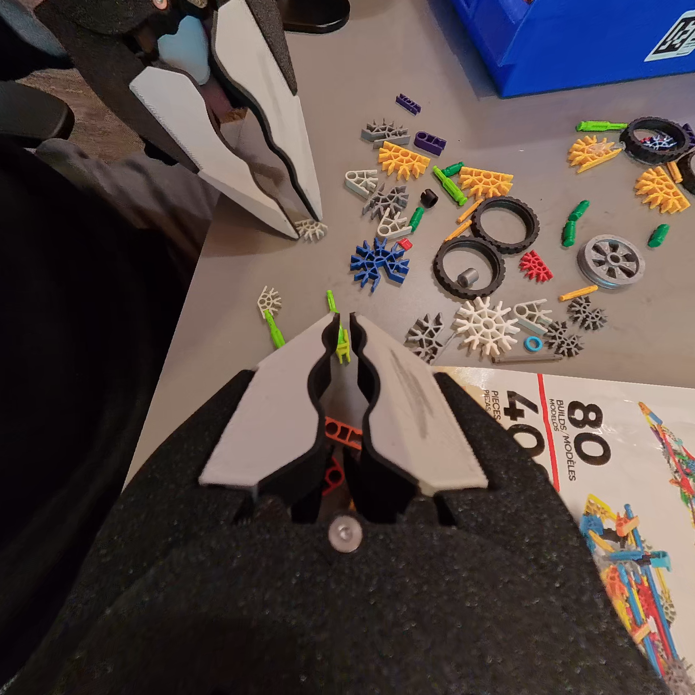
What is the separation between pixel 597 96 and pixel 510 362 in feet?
0.848

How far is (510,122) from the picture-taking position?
0.235 m

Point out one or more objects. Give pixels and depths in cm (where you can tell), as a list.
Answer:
- blue bin (564, 45): 21.1 cm
- blue snowflake connector (379, 261): 18.7 cm
- loose lime green rod (342, 342)
- white snowflake (485, 325): 18.1 cm
- booklet (601, 451): 15.0 cm

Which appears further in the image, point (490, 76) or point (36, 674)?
point (490, 76)

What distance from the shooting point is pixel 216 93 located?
174 mm

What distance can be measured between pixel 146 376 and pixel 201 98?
153 mm

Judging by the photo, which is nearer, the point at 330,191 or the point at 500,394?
the point at 500,394

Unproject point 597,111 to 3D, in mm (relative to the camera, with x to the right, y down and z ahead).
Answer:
(206, -195, 241)

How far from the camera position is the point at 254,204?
0.566 ft

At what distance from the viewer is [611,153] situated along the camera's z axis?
219 mm

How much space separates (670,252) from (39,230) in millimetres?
400

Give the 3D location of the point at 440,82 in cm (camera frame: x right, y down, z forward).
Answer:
(8.0, -22.6, 24.9)

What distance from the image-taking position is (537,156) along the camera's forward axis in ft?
0.739

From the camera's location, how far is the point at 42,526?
139 millimetres

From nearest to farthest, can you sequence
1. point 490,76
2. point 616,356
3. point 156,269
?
1. point 616,356
2. point 156,269
3. point 490,76

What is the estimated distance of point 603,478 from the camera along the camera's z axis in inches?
5.74

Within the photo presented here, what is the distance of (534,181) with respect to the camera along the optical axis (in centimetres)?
21.7

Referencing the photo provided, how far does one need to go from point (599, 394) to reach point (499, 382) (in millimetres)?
56
